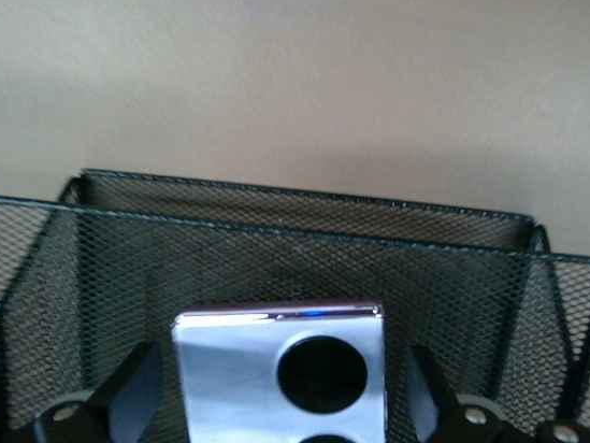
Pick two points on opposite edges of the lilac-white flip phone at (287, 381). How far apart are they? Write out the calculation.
True size ≈ 7.2 cm
Endpoints: (182, 384), (384, 380)
Apparent size = √((384 − 182)² + (384 − 380)²) = 202 px
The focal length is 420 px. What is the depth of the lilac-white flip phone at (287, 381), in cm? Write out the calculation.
Distance = focal length × true size ÷ apparent size = 420 × 7.2 ÷ 202 = 15.0 cm
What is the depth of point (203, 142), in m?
0.214
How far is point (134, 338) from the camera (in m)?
0.237
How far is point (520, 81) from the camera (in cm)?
20.5
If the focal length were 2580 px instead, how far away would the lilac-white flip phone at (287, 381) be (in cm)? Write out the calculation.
Distance = focal length × true size ÷ apparent size = 2580 × 7.2 ÷ 202 = 92.0 cm
